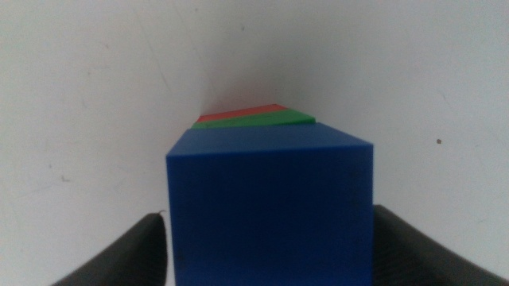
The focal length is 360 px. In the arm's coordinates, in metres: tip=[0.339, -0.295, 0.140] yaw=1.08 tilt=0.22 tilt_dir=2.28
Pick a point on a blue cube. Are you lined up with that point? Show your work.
Blue cube: at (270, 207)
Spot straight below the gripper: (269, 231)
Offset right in the picture ≈ -0.002 m
Offset up in the picture ≈ 0.019 m
Picture right, in the arm's axes = (cos(yaw), sin(yaw)) = (cos(1.08), sin(1.08)) = (0.471, 0.882)
Picture up, in the arm's axes = (-sin(yaw), cos(yaw)) = (-0.882, 0.471)
Move = offset right × picture right + offset up × picture up = -0.002 × (0.471, 0.882) + 0.019 × (-0.882, 0.471) = (-0.018, 0.007) m
Target = tip + move = (0.339, -0.295) + (-0.018, 0.007) = (0.321, -0.288) m
Length of the move = √((-0.018)² + 0.007²) = 0.019 m
Lined up (within 0.02 m)? 0.019 < 0.02, so yes
